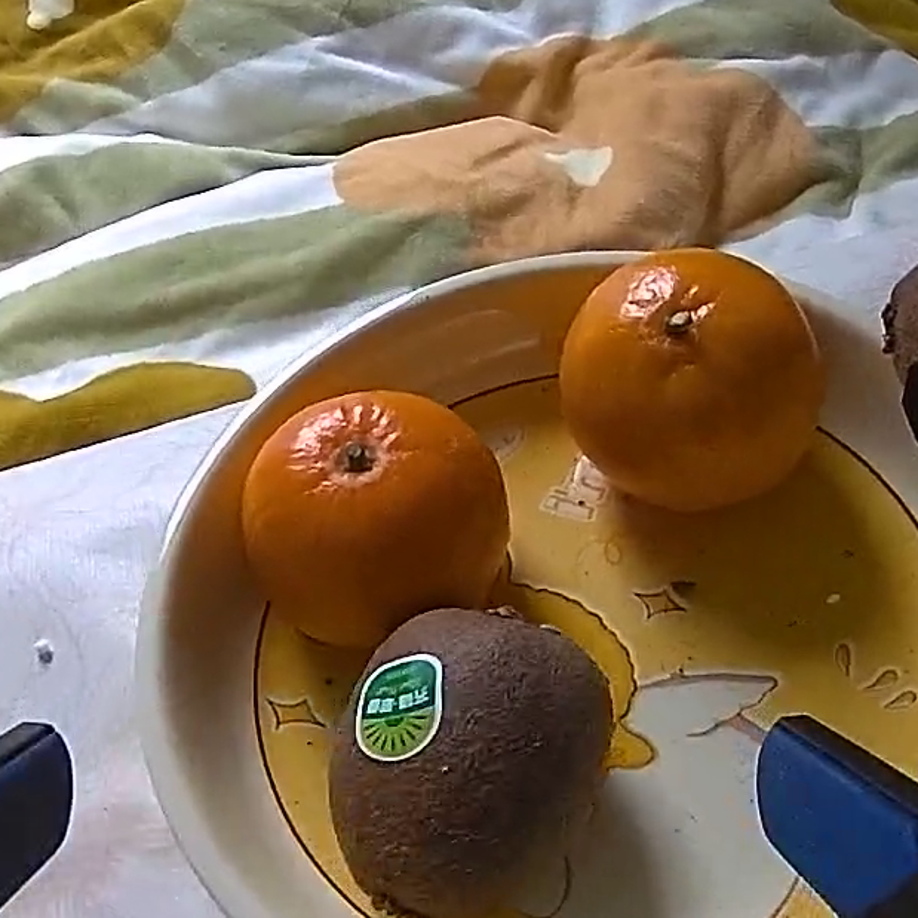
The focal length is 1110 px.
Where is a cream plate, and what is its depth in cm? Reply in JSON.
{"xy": [895, 593], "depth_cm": 24.0}
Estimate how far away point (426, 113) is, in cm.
69.1
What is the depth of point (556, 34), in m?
0.711
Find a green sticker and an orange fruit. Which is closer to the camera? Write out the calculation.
Green sticker: pixel (401, 700), depth: about 19.9 cm
Orange fruit: pixel (690, 359), depth: about 23.1 cm
Comparison: 19.9 < 23.1
Answer: green sticker
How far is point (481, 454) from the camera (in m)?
0.239
